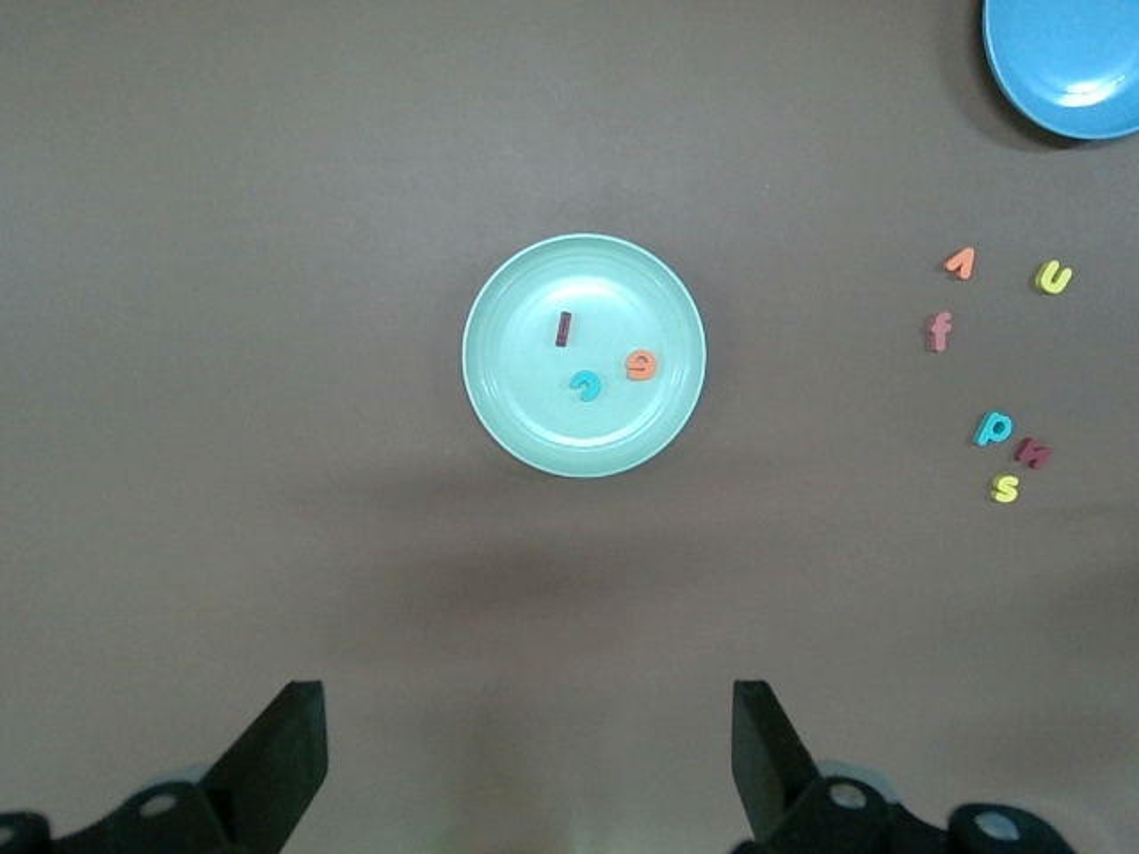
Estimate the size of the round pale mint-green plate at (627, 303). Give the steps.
Physical size ≈ 19.7 cm
Opposite edges: (463, 355), (705, 355)
Size in the image = 705 − 463 = 242 px
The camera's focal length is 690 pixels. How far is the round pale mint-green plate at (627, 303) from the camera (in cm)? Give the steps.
Depth = focal length × physical size / size in the image = 690 × 19.7 / 242 = 56.2 cm
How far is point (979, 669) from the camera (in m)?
0.655
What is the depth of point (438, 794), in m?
0.653
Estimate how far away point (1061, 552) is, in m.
0.637
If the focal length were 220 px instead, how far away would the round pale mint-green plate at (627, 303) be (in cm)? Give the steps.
Depth = focal length × physical size / size in the image = 220 × 19.7 / 242 = 17.9 cm
